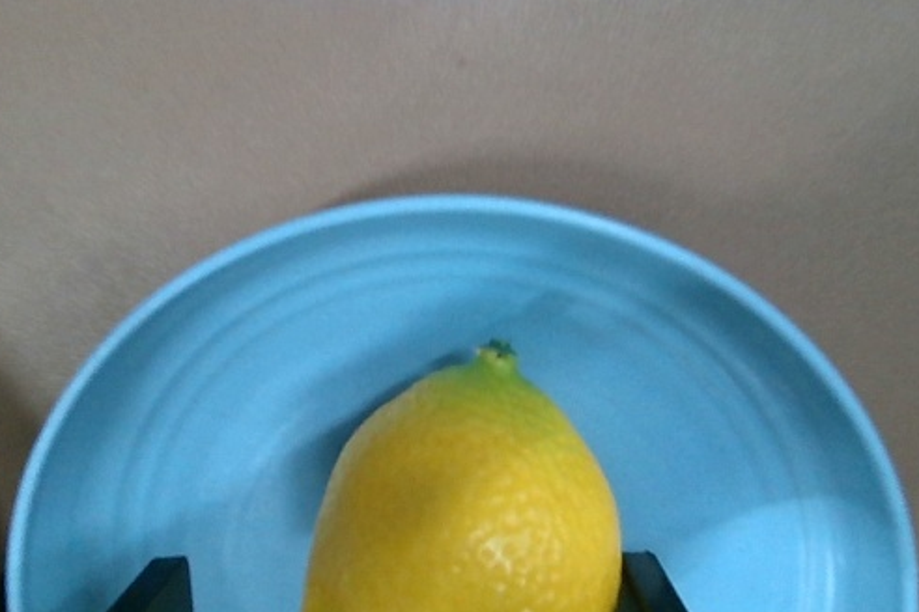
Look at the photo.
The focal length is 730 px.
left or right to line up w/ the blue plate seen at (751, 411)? Looks like right.
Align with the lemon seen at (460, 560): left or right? The lemon seen at (460, 560)? right.
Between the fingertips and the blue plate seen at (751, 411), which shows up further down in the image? In the image, the fingertips appear further down.
